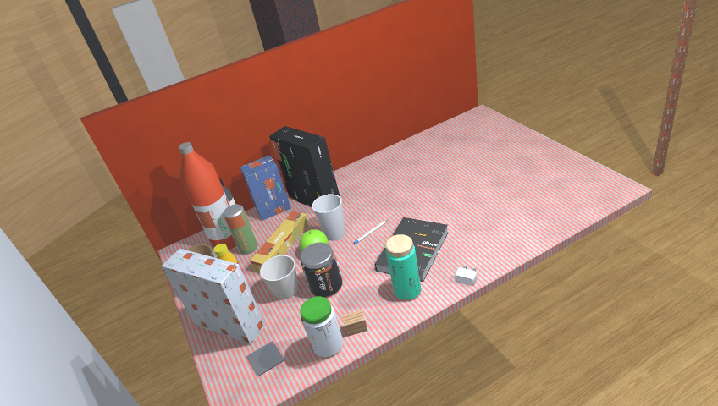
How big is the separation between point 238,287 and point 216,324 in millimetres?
145

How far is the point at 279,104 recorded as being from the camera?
1480 millimetres

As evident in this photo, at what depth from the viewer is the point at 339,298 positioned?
120.2 cm

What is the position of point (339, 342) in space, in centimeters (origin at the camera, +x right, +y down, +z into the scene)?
(-4.1, 28.6, 107.1)

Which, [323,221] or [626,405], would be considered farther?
[626,405]

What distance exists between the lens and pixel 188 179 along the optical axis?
127.9 centimetres

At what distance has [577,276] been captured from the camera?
225.7cm

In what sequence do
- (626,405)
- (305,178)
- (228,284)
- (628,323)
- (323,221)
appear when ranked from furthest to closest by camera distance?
(628,323) → (626,405) → (305,178) → (323,221) → (228,284)

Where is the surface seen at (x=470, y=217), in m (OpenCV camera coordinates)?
(0.286, 0.038, 1.340)

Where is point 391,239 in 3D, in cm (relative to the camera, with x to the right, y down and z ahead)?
(6.9, 7.8, 110.4)

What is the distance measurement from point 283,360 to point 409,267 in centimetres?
32.7

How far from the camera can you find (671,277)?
216.3cm

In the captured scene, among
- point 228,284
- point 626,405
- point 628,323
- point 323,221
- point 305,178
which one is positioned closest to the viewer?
point 228,284

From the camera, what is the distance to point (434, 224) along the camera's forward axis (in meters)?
1.31

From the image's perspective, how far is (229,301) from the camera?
1.06 m

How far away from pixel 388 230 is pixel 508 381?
0.94m

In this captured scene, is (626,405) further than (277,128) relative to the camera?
Yes

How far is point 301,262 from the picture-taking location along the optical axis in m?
1.19

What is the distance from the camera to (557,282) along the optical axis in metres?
2.25

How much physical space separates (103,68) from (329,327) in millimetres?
2062

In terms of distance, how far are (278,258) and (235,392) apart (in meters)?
0.32

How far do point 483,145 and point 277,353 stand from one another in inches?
34.85
